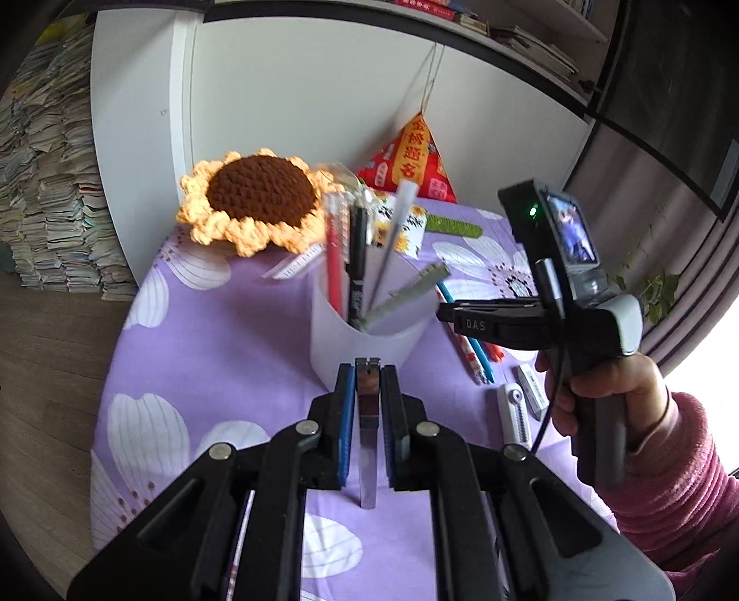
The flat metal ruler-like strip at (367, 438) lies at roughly 12.3 centimetres from the camera.
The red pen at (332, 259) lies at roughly 17.0 centimetres from the camera.
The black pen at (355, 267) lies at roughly 18.0 centimetres from the camera.
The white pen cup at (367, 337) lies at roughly 14.8 centimetres from the camera.
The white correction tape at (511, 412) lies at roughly 21.7 centimetres from the camera.
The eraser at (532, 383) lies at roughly 25.0 centimetres from the camera.
